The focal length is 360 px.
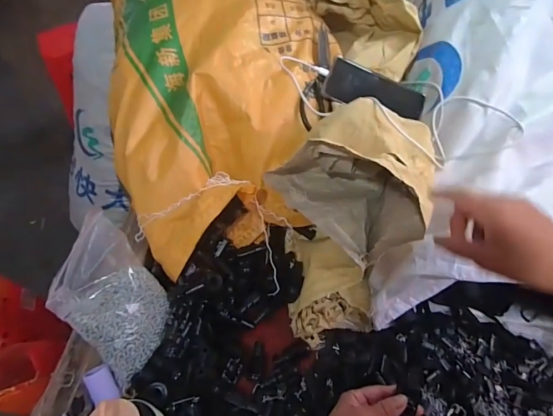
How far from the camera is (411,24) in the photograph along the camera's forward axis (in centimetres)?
61.0

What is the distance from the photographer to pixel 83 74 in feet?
3.508

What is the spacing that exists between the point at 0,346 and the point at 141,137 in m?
0.510

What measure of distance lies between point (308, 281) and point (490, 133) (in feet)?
1.095

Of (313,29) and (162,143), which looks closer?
(162,143)

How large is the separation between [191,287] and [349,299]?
23.8 cm

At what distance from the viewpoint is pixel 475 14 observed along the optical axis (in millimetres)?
594

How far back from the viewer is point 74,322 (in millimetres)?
463

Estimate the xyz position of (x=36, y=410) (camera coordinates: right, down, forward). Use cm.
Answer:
(-31.8, 26.9, 46.7)

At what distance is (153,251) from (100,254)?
8.0 centimetres

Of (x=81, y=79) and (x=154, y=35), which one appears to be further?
(x=81, y=79)

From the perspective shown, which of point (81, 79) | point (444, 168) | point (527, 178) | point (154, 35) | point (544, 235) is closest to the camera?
point (544, 235)

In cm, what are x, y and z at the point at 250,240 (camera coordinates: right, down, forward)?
(-4.6, 5.7, 62.6)

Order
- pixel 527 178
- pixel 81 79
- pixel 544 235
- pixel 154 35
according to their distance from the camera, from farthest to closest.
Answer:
pixel 81 79 → pixel 154 35 → pixel 527 178 → pixel 544 235

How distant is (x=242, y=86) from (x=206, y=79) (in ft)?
0.176

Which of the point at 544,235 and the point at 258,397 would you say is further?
the point at 258,397

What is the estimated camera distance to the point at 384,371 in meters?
0.472

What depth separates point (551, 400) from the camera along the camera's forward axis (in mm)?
446

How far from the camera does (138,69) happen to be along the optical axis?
59.5cm

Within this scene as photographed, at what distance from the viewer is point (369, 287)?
53.3 centimetres

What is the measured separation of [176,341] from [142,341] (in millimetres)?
47

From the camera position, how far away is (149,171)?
0.545 meters

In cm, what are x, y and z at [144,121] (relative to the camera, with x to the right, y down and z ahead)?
(-20.6, -13.3, 56.8)
